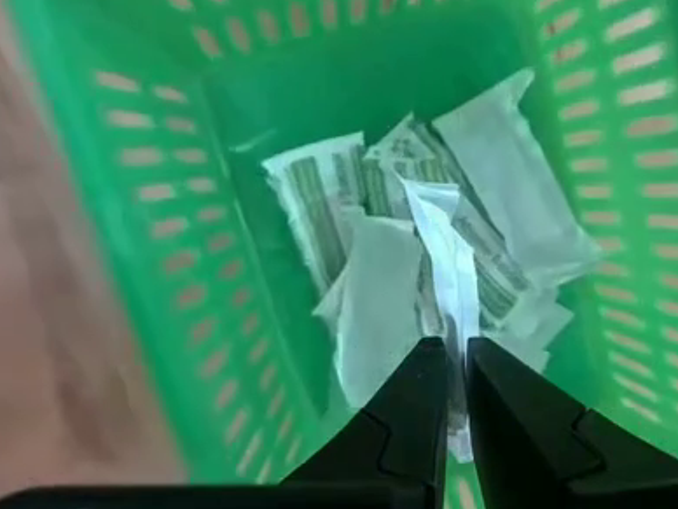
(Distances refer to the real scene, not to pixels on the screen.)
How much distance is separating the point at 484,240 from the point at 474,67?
46mm

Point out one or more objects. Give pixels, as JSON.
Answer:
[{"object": "thin pale strip packet", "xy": [444, 284]}]

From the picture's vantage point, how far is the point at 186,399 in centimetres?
10.6

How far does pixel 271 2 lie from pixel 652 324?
11.7cm

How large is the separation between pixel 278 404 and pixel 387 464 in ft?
0.299

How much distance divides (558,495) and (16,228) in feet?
0.480

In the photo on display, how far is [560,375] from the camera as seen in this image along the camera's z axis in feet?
0.530

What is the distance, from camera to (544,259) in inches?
5.94

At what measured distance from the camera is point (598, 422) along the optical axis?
0.226 feet

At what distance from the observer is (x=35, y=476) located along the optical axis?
0.540 ft

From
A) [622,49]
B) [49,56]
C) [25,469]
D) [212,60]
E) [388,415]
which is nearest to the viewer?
[388,415]

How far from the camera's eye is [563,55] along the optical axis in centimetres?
13.9

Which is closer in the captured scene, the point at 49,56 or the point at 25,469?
the point at 49,56

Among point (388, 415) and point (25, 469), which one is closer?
point (388, 415)

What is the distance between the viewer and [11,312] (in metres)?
0.159

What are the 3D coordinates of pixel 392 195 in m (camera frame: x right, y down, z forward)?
(0.014, -0.015, 0.148)

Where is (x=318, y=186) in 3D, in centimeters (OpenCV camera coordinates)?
(-0.5, -1.7, 14.8)

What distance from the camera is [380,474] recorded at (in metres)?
0.060
